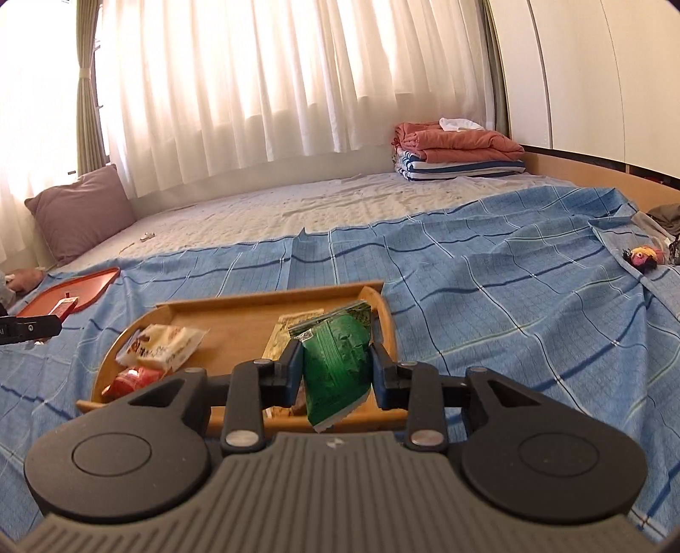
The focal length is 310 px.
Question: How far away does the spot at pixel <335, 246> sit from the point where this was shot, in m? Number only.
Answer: 0.607

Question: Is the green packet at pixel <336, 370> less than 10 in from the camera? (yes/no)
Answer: Yes

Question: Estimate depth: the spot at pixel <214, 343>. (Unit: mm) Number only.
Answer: 385

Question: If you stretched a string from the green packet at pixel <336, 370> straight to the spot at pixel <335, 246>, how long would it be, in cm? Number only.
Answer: 49.0

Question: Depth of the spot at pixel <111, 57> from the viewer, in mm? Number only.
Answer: 1191

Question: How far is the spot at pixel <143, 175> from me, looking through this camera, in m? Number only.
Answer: 1.504

